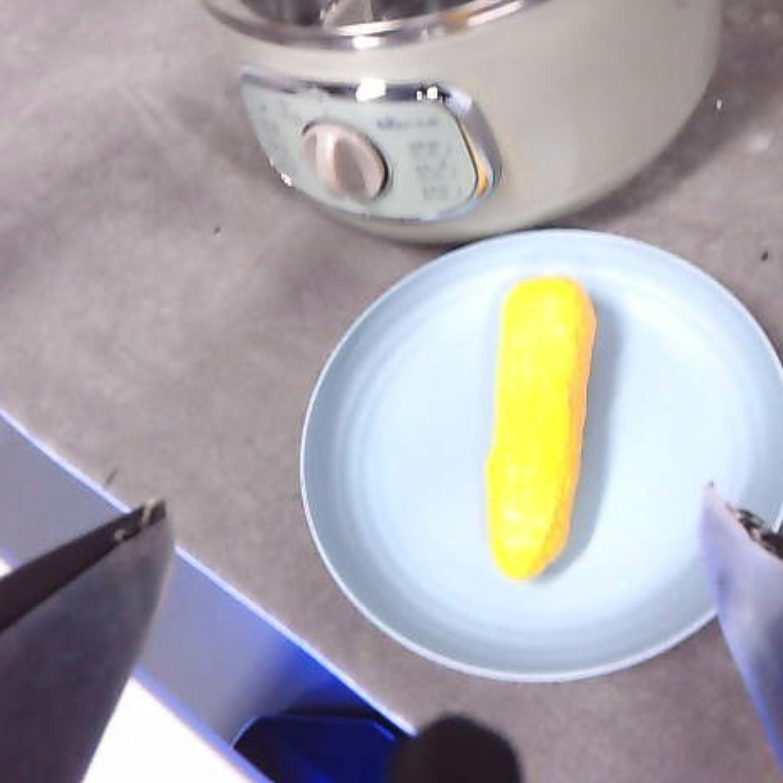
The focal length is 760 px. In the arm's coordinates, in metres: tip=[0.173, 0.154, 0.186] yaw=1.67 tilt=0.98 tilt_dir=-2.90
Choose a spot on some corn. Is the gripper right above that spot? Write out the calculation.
Corn: pixel (546, 417)
Going straight down, the gripper lands at: (539, 712)
Error right in the picture ≈ 0.013 m
Error up in the picture ≈ 0.100 m
Picture right, in the arm's axes = (cos(yaw), sin(yaw)) = (cos(1.67), sin(1.67)) = (-0.099, 0.995)
Picture up, in the arm's axes = (-sin(yaw), cos(yaw)) = (-0.995, -0.099)
Move = error right * picture right + error up * picture up = 0.013 * (-0.099, 0.995) + 0.100 * (-0.995, -0.099) = (-0.101, 0.003) m
Goal = tip + move = (0.173, 0.154) + (-0.101, 0.003) = (0.072, 0.157) m
Distance to move = sqrt((-0.101)^2 + 0.003^2) = 0.101 m
Lined up (within 0.02 m)? 0.101 >= 0.02, so no
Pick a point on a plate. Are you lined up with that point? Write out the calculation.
Plate: pixel (683, 410)
Going straight down, the gripper lands at: (539, 712)
Error right in the picture ≈ 0.069 m
Error up in the picture ≈ 0.113 m
Picture right, in the arm's axes = (cos(yaw), sin(yaw)) = (cos(1.67), sin(1.67)) = (-0.099, 0.995)
Picture up, in the arm's axes = (-sin(yaw), cos(yaw)) = (-0.995, -0.099)
Move = error right * picture right + error up * picture up = 0.069 * (-0.099, 0.995) + 0.113 * (-0.995, -0.099) = (-0.119, 0.057) m
Goal = tip + move = (0.173, 0.154) + (-0.119, 0.057) = (0.054, 0.211) m
Distance to move = sqrt((-0.119)^2 + 0.057^2) = 0.132 m
Lined up (within 0.02 m)? 0.132 >= 0.02, so no
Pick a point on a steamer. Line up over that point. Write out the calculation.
Steamer: pixel (599, 88)
Going straight down, the gripper lands at: (539, 712)
Error right in the picture ≈ 0.047 m
Error up in the picture ≈ 0.219 m
Picture right, in the arm's axes = (cos(yaw), sin(yaw)) = (cos(1.67), sin(1.67)) = (-0.099, 0.995)
Picture up, in the arm's axes = (-sin(yaw), cos(yaw)) = (-0.995, -0.099)
Move = error right * picture right + error up * picture up = 0.047 * (-0.099, 0.995) + 0.219 * (-0.995, -0.099) = (-0.223, 0.025) m
Goal = tip + move = (0.173, 0.154) + (-0.223, 0.025) = (-0.050, 0.179) m
Distance to move = sqrt((-0.223)^2 + 0.025^2) = 0.224 m
Lined up before the move (within 0.02 m)? 0.224 >= 0.02, so no
